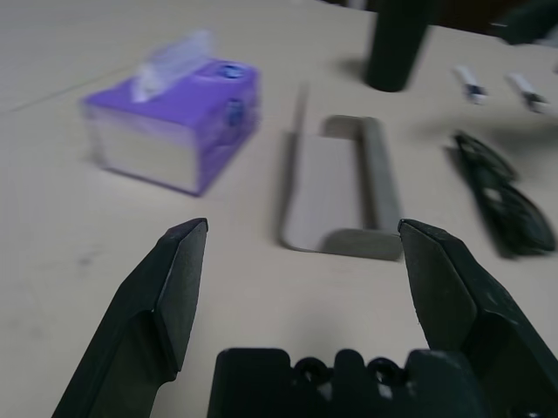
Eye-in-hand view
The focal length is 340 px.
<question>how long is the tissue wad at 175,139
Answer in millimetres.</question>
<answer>157</answer>
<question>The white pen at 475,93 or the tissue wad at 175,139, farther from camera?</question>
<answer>white pen</answer>
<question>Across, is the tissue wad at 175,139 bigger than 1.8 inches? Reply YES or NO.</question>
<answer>YES</answer>
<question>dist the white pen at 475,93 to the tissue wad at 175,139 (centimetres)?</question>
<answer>40.9</answer>
